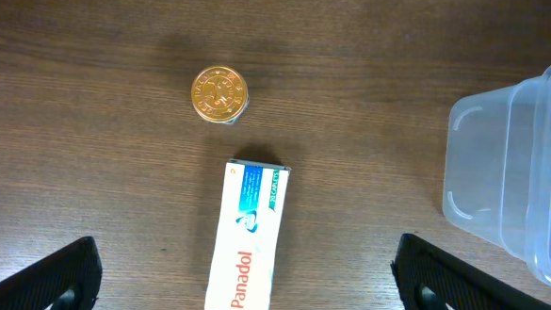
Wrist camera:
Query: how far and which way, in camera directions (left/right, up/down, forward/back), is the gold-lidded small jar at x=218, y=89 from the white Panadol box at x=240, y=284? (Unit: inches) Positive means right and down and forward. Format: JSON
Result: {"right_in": -0.6, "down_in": -5.7, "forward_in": -0.7}
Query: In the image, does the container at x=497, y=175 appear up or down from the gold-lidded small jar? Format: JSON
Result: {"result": "down"}
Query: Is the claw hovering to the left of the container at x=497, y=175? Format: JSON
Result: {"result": true}
